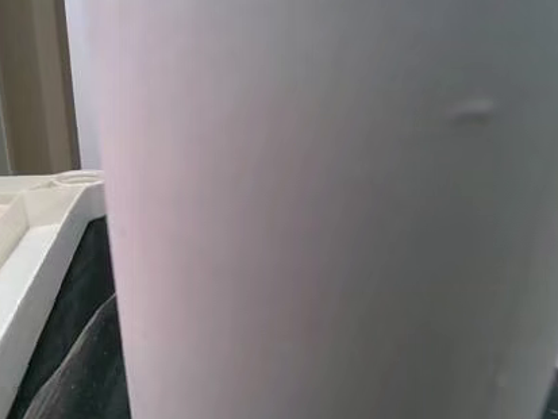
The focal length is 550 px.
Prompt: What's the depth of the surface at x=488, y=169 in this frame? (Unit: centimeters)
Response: 5.1

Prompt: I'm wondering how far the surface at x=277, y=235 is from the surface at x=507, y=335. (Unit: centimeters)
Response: 2.7

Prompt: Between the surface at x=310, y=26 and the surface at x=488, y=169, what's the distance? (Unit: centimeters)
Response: 2.0

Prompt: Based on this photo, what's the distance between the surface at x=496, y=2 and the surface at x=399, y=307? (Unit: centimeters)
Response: 2.8

